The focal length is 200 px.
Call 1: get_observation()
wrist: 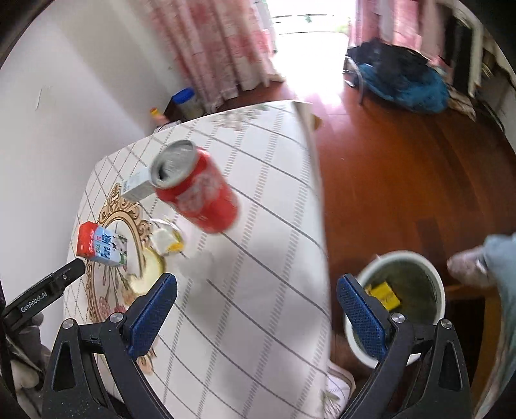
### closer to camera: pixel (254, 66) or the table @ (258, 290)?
The table @ (258, 290)

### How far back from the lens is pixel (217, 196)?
Roughly 7.4 inches

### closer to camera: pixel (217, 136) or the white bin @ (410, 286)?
Pixel (217, 136)

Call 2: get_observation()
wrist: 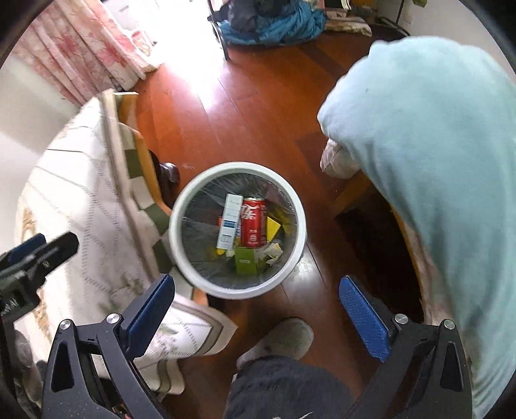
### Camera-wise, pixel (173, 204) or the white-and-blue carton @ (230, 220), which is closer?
The white-and-blue carton @ (230, 220)

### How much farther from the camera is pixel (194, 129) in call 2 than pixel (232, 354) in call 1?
21.6 inches

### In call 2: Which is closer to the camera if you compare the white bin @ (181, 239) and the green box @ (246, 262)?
The white bin

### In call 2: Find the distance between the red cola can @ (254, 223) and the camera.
Roughly 17.3 inches

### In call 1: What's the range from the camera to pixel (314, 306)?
Roughly 7.5 inches

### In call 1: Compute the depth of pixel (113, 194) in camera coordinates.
Roughly 13.4 inches

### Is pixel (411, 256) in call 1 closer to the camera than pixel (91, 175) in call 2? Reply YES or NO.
NO

